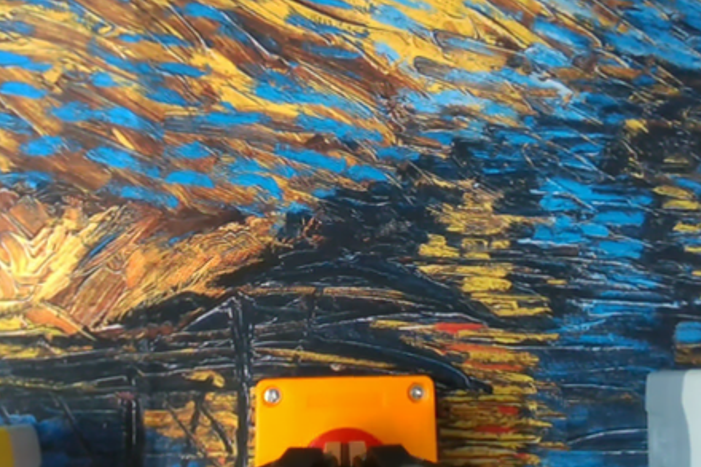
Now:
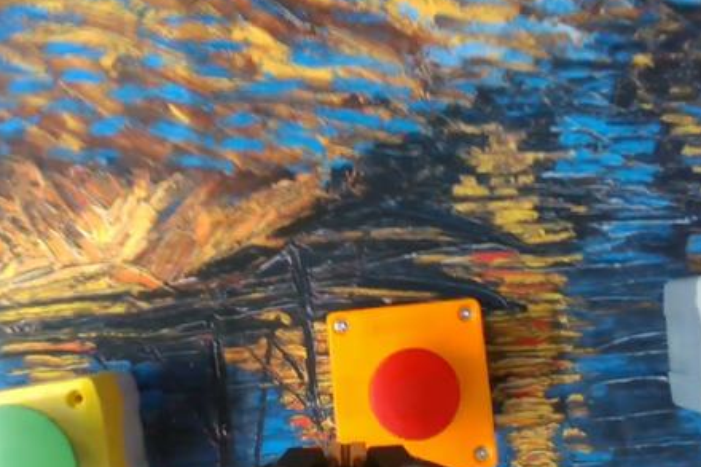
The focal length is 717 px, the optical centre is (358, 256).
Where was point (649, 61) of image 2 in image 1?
[643, 126]
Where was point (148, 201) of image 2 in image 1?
[78, 234]
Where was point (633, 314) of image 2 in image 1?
[610, 406]
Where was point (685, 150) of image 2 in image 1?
[678, 227]
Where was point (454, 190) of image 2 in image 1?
[421, 249]
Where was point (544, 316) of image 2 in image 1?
[510, 400]
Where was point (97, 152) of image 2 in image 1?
[28, 174]
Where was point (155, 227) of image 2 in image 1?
[81, 263]
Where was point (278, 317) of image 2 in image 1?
[210, 379]
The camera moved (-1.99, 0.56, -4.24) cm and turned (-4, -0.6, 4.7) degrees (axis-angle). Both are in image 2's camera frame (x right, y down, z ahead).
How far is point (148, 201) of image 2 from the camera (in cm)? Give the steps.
Match in image 1: (78, 234)
Lens distortion: small
Corrected for the turn = (78, 234) rotated by (4, 0.6, -4.7) degrees = (83, 207)
Parallax in x = 83 - 148 = -65 px
Pixels from centre = 83 - 358 = -275 px
Depth = (focal length * move right - pixels from centre * move ahead) / parallax = (717 * (-1.99) - (-275) * (-4.24)) / (-65) = (-1426.83 - 1166) / (-65) = -2592.83 / (-65) = 39.9 cm
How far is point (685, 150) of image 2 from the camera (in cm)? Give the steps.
Match in image 1: (678, 227)
Lens distortion: small
Corrected for the turn = (678, 227) rotated by (4, 0.6, -4.7) degrees = (684, 150)
Parallax in x = 684 - 685 = -1 px, too small to triangulate
Depth by eye: about 40.7 cm
